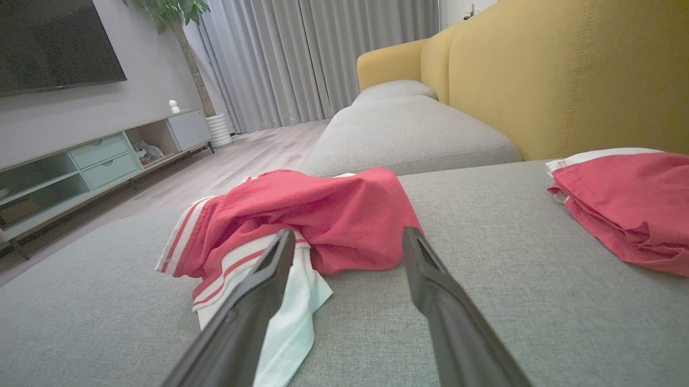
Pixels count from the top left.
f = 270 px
Relative to the camera, the surface at [379, 222] sits at a depth of 21.8 cm.
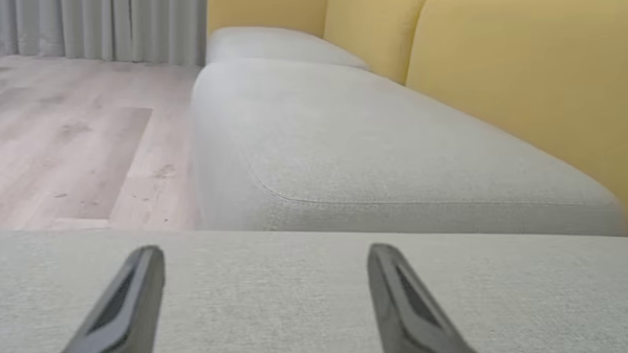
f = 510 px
Relative to the camera, the surface at [425, 35] sits at a depth of 161.7 cm.
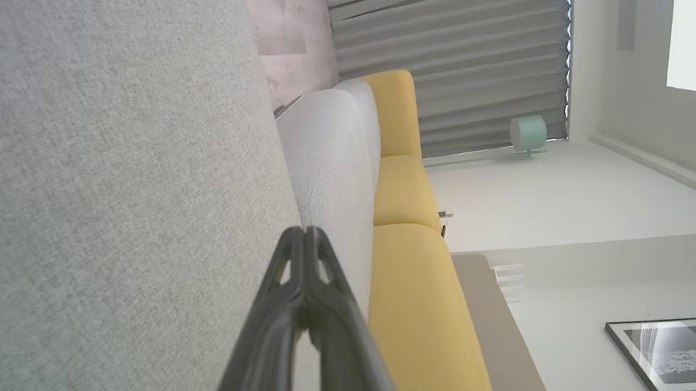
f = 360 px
Relative to the camera, the surface at [416, 298] sits at a depth of 123.8 cm.
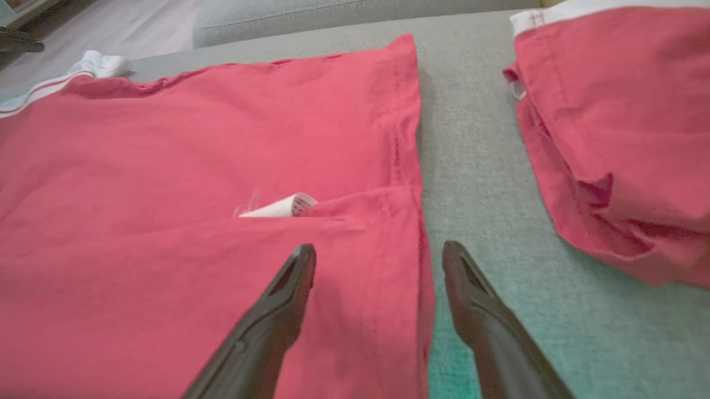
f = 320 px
Relative to the camera, the surface at [660, 275] sits at a depth of 9.7 cm.
